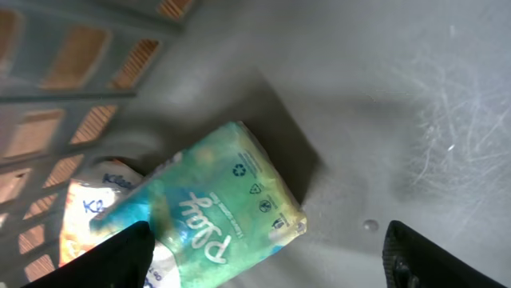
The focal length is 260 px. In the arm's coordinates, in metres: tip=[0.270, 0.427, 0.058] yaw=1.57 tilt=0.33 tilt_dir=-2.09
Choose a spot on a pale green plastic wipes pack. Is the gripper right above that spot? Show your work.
Pale green plastic wipes pack: pixel (215, 203)
Spot straight below the gripper: (255, 233)
Error right in the picture ≈ -0.014 m
Error up in the picture ≈ 0.011 m
Picture right, in the arm's axes = (cos(yaw), sin(yaw)) = (cos(1.57), sin(1.57)) = (0.001, 1.000)
Picture up, in the arm's axes = (-sin(yaw), cos(yaw)) = (-1.000, 0.001)
Move = error right · picture right + error up · picture up = -0.014 · (0.001, 1.000) + 0.011 · (-1.000, 0.001) = (-0.011, -0.014) m
Goal = tip + move = (0.270, 0.427) + (-0.011, -0.014) = (0.259, 0.413) m
Distance to move = √((-0.011)² + (-0.014)²) = 0.018 m
Lined up (within 0.02 m)? 0.018 < 0.02, so yes
